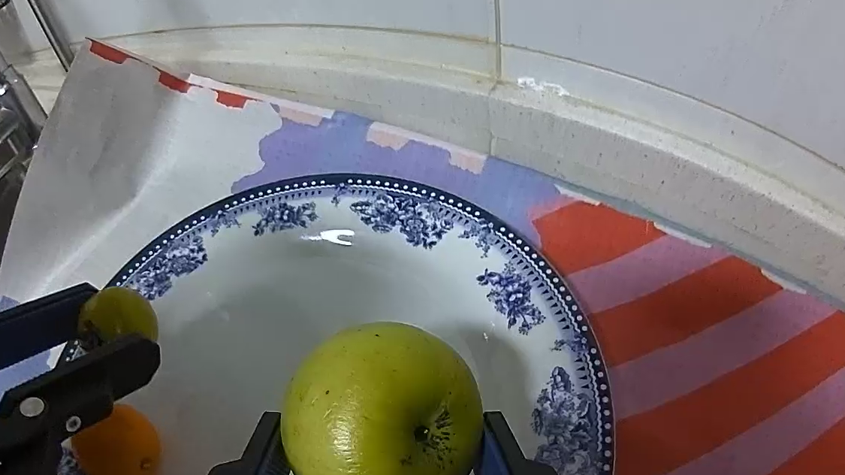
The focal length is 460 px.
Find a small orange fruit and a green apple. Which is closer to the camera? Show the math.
Small orange fruit: at (120, 447), depth ≈ 13.2 cm
Green apple: at (383, 421), depth ≈ 9.0 cm
Comparison: 9.0 < 13.2
Answer: green apple
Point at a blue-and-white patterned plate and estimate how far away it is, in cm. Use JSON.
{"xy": [563, 308], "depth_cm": 14.9}
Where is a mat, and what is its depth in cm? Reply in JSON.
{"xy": [713, 353], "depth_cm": 13.8}
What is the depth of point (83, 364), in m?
0.107
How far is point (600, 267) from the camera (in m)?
0.165
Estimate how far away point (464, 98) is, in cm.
18.8
